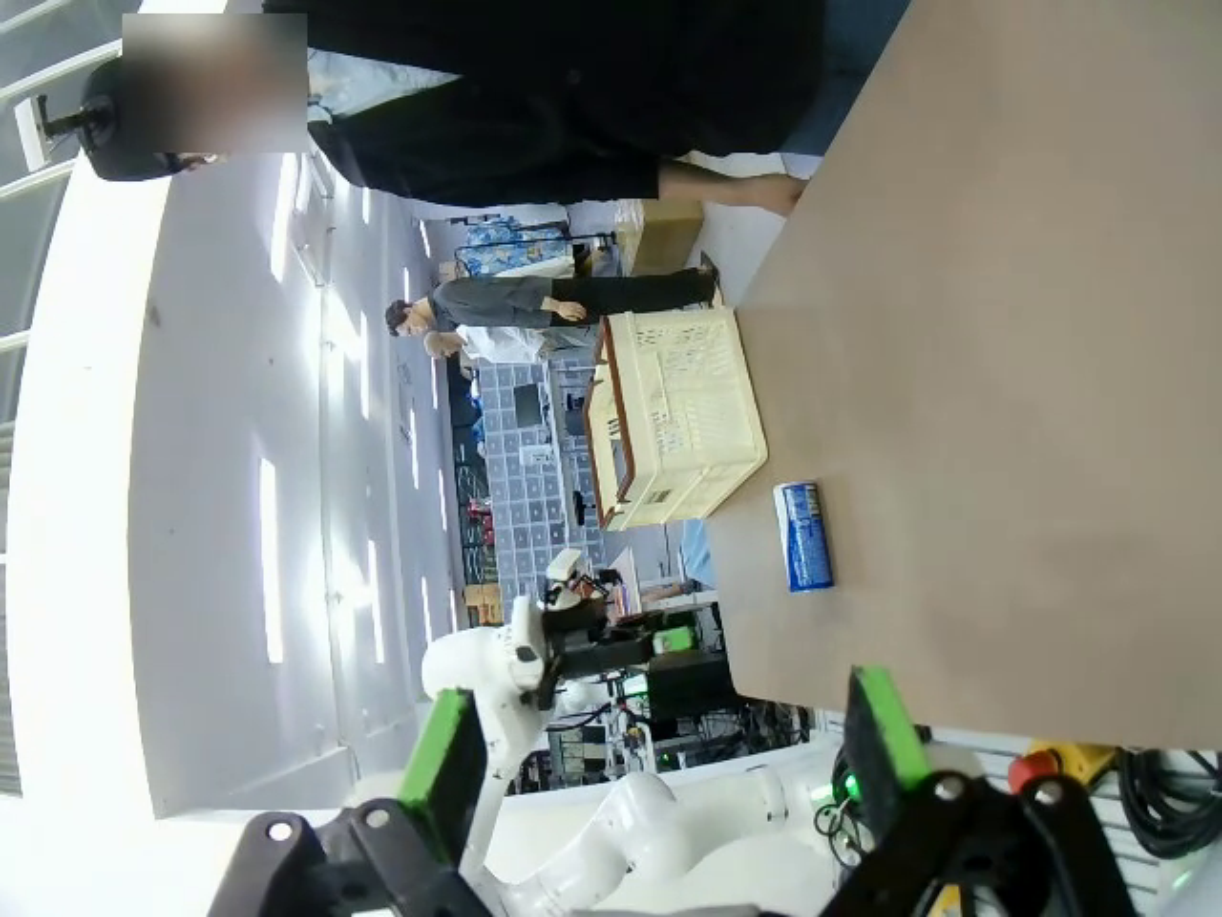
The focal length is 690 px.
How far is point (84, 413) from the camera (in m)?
1.87
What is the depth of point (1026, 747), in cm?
58.3
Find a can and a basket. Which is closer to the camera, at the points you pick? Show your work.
Can: pixel (799, 507), depth: about 80.6 cm
Basket: pixel (673, 415), depth: about 93.9 cm
Compare the depths: 80.6 < 93.9
Closer: can
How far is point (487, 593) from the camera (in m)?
5.72
